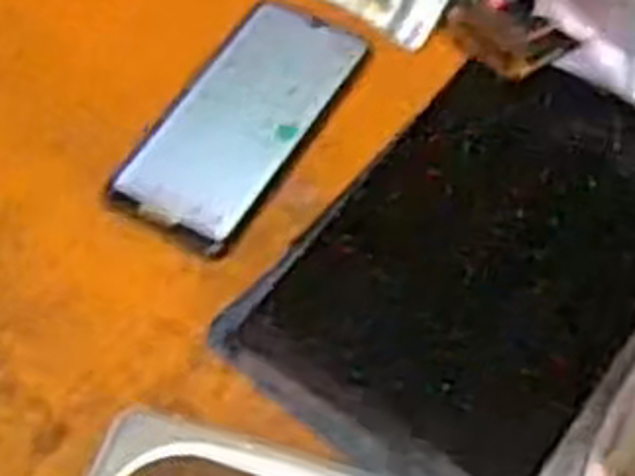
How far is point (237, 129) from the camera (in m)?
0.745
